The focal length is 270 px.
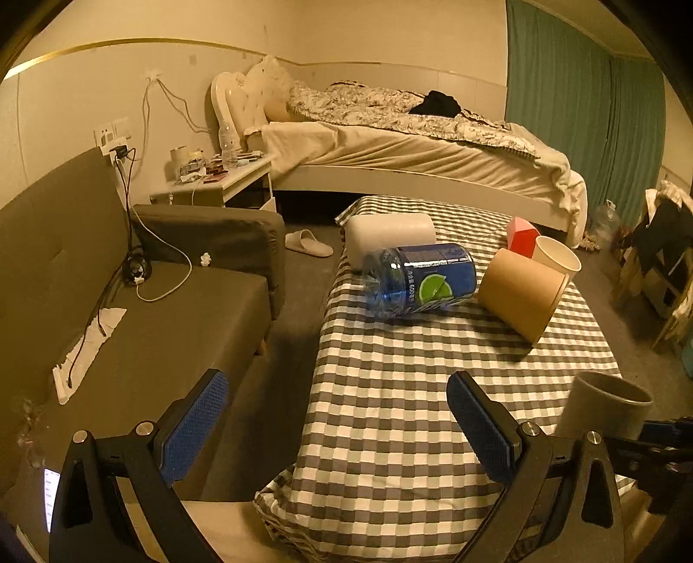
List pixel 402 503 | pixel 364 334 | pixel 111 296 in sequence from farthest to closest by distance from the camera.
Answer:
1. pixel 111 296
2. pixel 364 334
3. pixel 402 503

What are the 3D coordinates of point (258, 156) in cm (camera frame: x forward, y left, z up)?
(105.2, 35.5, 62.9)

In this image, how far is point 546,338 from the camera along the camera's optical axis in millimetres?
246

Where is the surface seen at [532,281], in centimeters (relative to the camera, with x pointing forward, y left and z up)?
(21.1, -19.3, 1.4)

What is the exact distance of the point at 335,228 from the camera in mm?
1474

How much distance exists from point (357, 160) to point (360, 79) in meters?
1.670

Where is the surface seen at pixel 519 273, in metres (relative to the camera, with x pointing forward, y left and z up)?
(0.223, -0.184, 0.023)

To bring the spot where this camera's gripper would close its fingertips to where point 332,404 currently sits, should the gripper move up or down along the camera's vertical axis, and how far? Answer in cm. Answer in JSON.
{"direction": "down", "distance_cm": 5.2}

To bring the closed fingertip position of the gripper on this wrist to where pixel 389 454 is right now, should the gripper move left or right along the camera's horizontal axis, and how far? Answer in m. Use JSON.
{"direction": "right", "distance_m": 0.039}

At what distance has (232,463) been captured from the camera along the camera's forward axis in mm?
564

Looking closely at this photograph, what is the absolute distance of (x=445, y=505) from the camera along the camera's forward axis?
0.134m

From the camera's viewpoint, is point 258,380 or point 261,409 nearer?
point 261,409

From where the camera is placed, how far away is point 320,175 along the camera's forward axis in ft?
4.018

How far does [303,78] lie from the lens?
2.019 meters

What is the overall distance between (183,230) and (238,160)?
471 mm

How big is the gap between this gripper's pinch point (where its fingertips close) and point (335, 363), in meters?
0.105

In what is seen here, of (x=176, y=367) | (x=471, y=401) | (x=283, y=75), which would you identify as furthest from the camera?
(x=283, y=75)

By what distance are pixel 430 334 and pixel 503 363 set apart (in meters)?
0.084

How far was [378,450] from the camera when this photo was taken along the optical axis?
0.569 feet

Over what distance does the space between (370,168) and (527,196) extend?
0.842m

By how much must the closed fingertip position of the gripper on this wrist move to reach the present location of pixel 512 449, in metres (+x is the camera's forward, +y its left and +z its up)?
(-0.075, -0.051, -0.010)

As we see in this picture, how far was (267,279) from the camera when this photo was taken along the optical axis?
70.4cm

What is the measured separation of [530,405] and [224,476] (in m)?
0.690

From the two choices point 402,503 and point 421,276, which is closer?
point 402,503

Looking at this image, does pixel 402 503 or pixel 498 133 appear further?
pixel 498 133

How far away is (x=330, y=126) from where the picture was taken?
1.139 m

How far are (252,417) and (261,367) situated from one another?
175 mm
